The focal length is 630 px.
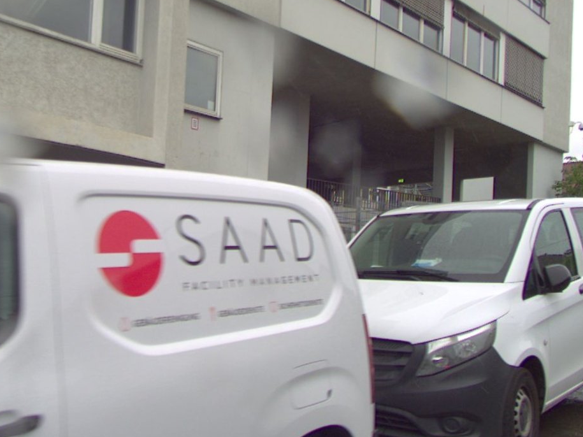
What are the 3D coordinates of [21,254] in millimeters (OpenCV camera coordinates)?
(-774, 99, 1719)

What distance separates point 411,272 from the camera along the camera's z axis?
5.25 metres

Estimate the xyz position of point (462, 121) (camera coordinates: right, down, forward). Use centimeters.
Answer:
(627, -349, 2593)

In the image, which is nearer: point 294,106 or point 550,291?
point 550,291

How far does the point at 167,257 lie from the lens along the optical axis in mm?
2100

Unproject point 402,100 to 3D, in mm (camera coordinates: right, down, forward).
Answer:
(3580, -3805, 22643)

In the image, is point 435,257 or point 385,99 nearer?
point 435,257

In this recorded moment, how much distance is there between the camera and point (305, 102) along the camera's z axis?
21439mm

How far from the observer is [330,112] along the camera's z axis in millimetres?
24454

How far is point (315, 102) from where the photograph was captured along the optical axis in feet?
75.7

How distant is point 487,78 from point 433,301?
68.9 ft

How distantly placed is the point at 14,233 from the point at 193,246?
0.74 meters

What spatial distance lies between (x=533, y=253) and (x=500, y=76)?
21.4 meters

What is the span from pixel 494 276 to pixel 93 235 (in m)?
3.75

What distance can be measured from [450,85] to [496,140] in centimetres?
812

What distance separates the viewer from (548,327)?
16.7 ft

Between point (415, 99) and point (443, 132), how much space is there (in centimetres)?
416

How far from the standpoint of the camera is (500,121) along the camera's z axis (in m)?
25.7

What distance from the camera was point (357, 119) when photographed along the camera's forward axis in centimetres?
2564

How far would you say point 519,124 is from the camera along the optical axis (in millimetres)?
26258

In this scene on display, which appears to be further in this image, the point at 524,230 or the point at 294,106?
the point at 294,106

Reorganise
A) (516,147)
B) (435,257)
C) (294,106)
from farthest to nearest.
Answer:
(516,147)
(294,106)
(435,257)

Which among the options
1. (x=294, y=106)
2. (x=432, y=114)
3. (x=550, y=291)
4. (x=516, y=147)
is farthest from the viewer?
(x=516, y=147)
